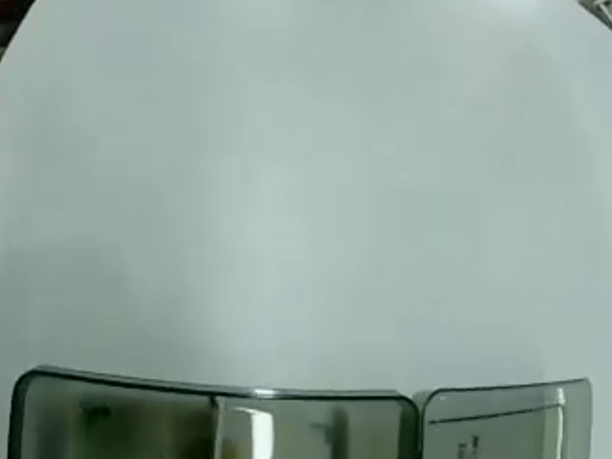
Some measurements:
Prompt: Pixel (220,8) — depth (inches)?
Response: 8.9 inches

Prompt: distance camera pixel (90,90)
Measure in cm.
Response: 17.7 centimetres

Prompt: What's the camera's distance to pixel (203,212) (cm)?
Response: 16.4 centimetres

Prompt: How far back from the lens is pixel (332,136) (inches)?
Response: 7.9 inches

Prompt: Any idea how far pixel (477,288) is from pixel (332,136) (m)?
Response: 0.104 metres

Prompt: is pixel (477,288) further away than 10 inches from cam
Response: no

